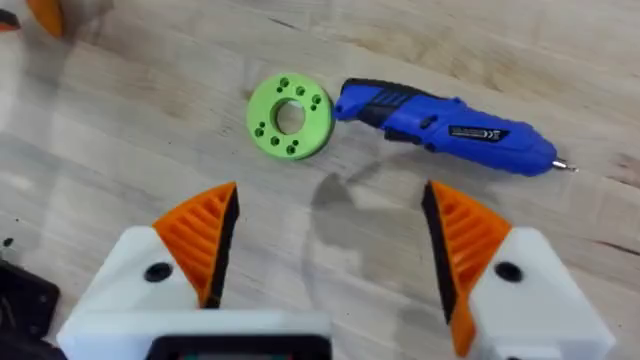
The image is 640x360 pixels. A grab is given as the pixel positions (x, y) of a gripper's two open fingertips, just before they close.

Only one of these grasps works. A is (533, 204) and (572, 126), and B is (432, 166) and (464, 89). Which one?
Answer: B

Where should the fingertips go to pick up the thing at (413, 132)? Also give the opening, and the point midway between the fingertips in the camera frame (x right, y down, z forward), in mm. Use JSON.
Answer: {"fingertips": [[427, 162], [450, 87]], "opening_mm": 76, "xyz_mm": [111, -48, 355]}

